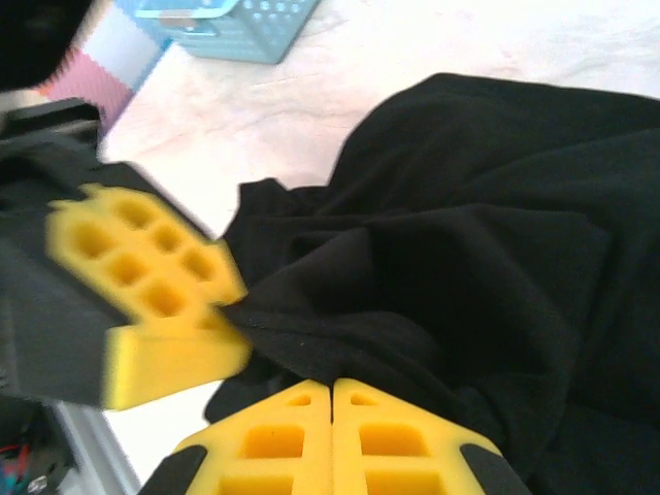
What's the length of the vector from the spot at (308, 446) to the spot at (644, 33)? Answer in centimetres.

34

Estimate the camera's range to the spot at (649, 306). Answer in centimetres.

17

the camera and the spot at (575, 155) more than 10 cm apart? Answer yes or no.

Yes.

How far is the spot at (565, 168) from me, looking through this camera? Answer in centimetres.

21

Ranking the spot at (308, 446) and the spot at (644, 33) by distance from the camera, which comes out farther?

spot at (644, 33)

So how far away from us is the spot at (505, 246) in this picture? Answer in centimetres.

18

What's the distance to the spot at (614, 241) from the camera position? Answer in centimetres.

18

